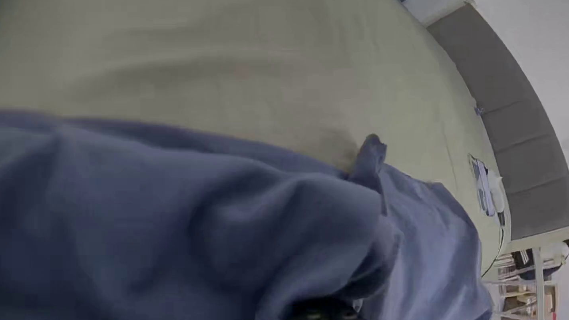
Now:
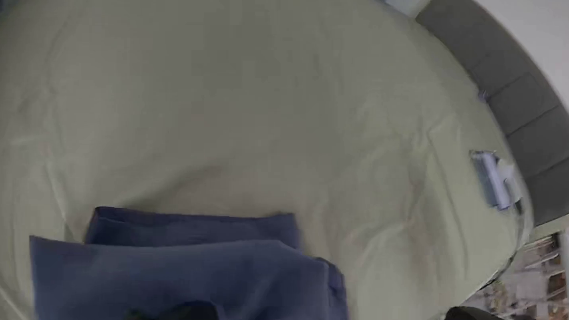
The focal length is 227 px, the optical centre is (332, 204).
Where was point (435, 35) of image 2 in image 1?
[443, 47]
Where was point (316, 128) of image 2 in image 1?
[363, 82]
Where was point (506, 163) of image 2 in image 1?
[494, 175]
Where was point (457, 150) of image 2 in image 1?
[460, 150]
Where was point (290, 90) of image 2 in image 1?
[341, 40]
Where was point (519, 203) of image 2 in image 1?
[502, 214]
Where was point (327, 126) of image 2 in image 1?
[371, 84]
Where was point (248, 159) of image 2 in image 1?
[304, 81]
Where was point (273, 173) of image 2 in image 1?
[327, 105]
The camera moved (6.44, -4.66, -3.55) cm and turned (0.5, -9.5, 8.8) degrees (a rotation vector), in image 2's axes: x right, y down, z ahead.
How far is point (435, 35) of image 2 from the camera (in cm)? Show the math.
Same point in image 1: (443, 47)
Lens distortion: too large to triangulate
Estimated depth ≈ 77.3 cm
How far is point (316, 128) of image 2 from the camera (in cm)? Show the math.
Same point in image 1: (363, 82)
Lens distortion: too large to triangulate
Estimated depth ≈ 24.1 cm
